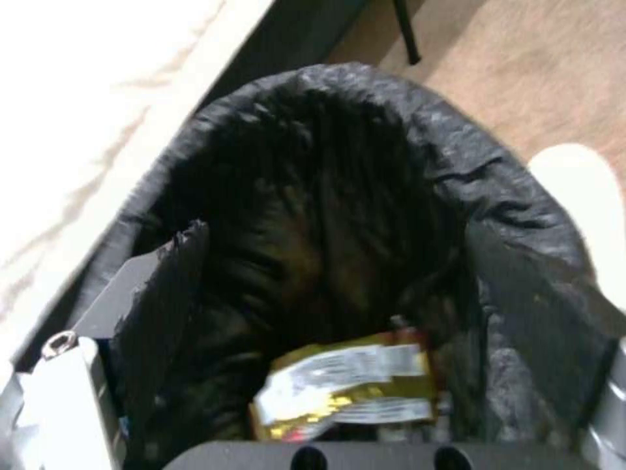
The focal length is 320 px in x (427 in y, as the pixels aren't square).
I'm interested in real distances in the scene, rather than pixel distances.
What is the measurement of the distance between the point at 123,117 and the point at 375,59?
64.4 cm

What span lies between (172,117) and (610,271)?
1.881ft

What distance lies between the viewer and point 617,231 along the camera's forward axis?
1.300 feet

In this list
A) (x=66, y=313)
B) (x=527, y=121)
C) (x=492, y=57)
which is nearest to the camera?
(x=66, y=313)

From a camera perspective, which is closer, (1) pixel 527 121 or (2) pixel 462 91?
(1) pixel 527 121

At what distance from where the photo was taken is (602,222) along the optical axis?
40.8 cm

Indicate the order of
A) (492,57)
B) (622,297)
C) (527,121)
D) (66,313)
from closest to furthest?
(622,297)
(66,313)
(527,121)
(492,57)

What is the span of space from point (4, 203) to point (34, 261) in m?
0.061

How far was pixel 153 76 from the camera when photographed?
0.391 metres

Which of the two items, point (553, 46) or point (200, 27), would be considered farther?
point (553, 46)

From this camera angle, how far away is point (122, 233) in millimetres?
202

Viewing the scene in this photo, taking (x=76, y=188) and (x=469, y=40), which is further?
(x=469, y=40)

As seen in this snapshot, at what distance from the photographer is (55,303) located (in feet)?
1.417

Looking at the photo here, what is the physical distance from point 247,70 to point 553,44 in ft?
1.843

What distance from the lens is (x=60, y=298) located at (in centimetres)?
43.3

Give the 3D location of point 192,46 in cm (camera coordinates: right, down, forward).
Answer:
(-15.5, -18.1, 40.1)

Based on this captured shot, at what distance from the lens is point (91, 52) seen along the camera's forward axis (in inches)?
13.99

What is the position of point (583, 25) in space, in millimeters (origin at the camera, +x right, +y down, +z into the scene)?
(485, -283, 568)

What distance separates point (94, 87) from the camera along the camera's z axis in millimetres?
365

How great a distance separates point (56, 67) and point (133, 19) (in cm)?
9.1

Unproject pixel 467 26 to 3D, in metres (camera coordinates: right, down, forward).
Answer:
(0.354, -0.360, 0.721)

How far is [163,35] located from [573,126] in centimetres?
61.4

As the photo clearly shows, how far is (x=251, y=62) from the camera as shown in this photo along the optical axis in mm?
463
